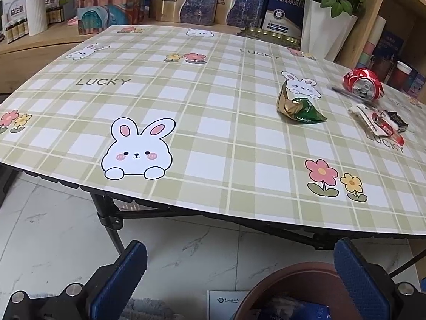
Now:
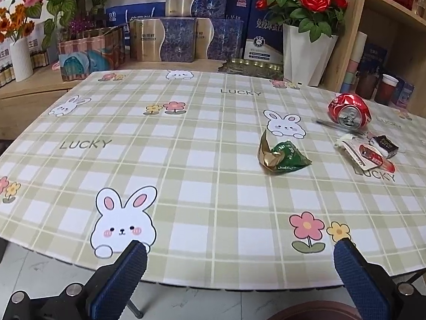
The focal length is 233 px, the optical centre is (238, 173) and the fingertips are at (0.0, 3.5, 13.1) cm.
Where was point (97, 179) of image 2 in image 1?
[114, 110]
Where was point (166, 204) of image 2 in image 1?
[184, 135]
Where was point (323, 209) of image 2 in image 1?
[337, 160]
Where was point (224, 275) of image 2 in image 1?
[240, 204]
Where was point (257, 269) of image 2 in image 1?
[273, 203]
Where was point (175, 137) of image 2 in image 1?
[195, 81]
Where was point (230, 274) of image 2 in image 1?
[246, 204]
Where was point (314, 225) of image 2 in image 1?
[328, 172]
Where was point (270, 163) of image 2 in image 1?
[289, 109]
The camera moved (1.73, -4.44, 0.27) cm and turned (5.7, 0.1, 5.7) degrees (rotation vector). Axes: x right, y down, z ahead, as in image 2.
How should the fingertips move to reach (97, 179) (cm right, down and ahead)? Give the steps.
Same point in image 1: (114, 110)
Lens distortion: too large to triangulate
Depth by eye ~ 25.3 cm
Right of the camera ~ -17.6 cm
Down from the camera ~ 0.7 cm
Offset = (right, down, depth) - fingertips = (-17.6, 0.7, 25.3) - (0.0, 3.5, 13.1) = (-17.6, -2.8, 12.2) cm
Would the fingertips close on that exact spot? no
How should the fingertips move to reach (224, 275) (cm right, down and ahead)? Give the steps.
Same point in image 1: (240, 204)
Lens distortion: too large to triangulate
Depth by eye ~ 19.2 cm
Right of the camera ~ -1.2 cm
Down from the camera ~ 8.9 cm
Offset = (right, down, depth) - fingertips = (-1.2, 8.9, 19.2) - (0.0, 3.5, 13.1) = (-1.2, 5.4, 6.1) cm
Would the fingertips close on that exact spot? no
